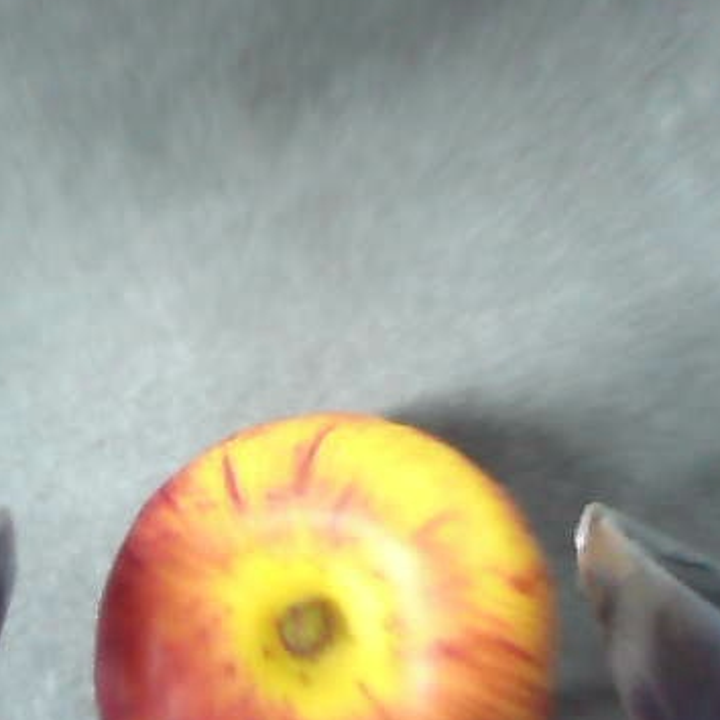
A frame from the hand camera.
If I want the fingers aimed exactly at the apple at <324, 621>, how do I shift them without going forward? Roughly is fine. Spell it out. three millimetres to the right, four millimetres down
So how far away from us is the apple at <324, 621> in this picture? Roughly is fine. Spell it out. one hundred twenty-two millimetres
